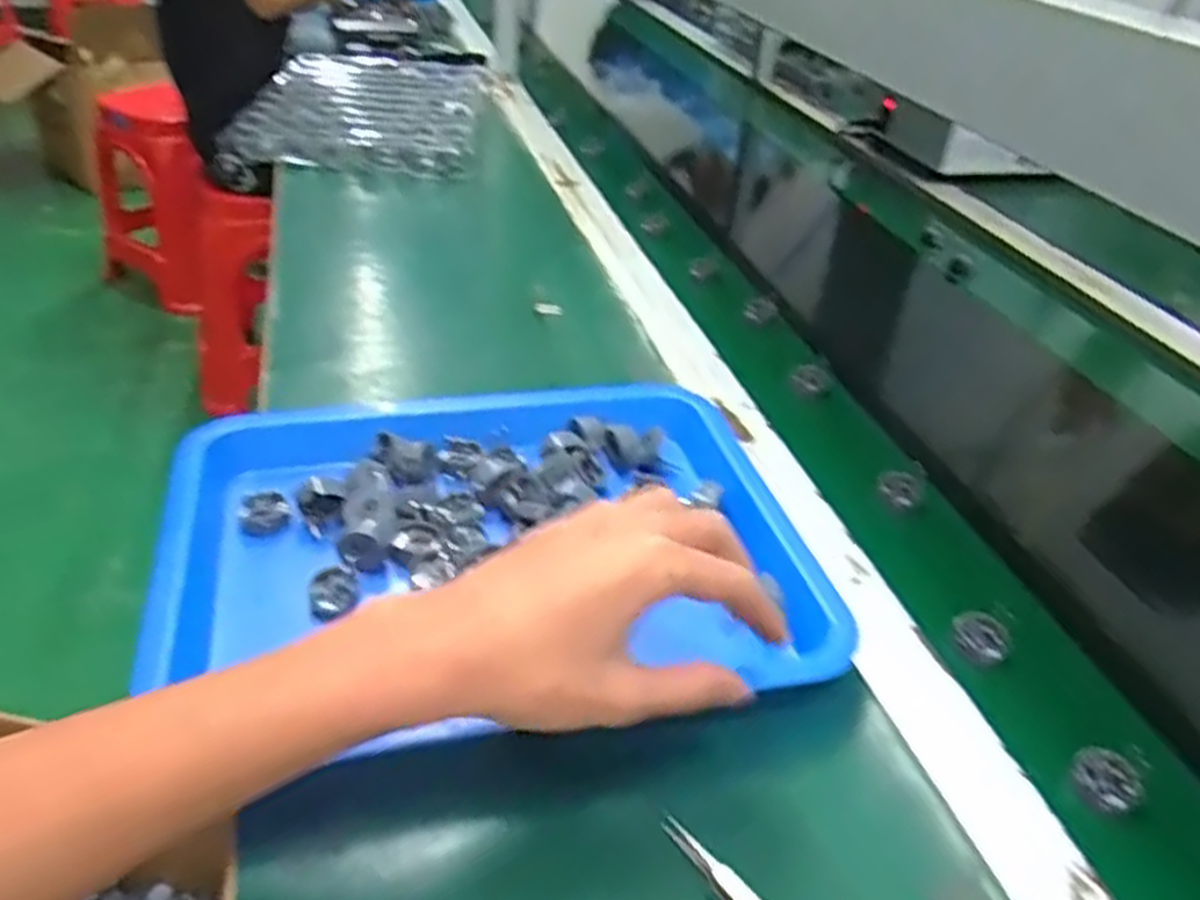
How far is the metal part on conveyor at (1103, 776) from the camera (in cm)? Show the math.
Edge pixels: (1071, 777), (1142, 777)
Actual size ≈ 3.2 cm
Apparent size = 1142 − 1071 = 71 px
Focal length ≈ 910 px
Depth = focal length × actual size ÷ apparent size = 910 × 3.2 ÷ 71 = 41.0 cm
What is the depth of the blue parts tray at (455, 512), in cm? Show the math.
Edge pixels: (141, 620), (854, 620)
Actual size ≈ 39.3 cm
Apparent size = 854 − 141 = 713 px
Depth = focal length × actual size ÷ apparent size = 910 × 39.3 ÷ 713 = 50.2 cm
